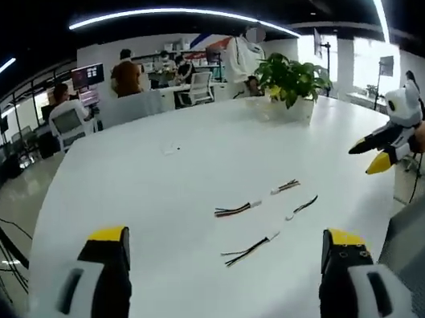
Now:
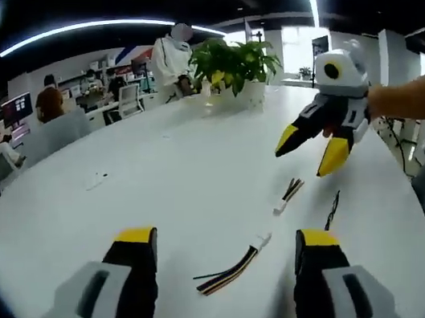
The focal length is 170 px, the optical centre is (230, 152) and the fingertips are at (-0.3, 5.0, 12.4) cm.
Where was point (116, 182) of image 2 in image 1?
[186, 155]
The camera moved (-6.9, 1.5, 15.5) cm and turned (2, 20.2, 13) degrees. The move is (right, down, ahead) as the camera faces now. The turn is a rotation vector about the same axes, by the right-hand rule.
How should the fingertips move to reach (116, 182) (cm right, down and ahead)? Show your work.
In image 1: (186, 155)
Lens distortion: too large to triangulate
Depth by eye ≈ 26.8 cm
Right of the camera ≈ -21.8 cm
Down from the camera ≈ 5.8 cm
Offset = (right, down, depth) - fingertips = (-21.8, 5.8, 26.8) - (-0.3, 5.0, 12.4) = (-21.5, 0.8, 14.4) cm
Would the fingertips close on that exact spot? no
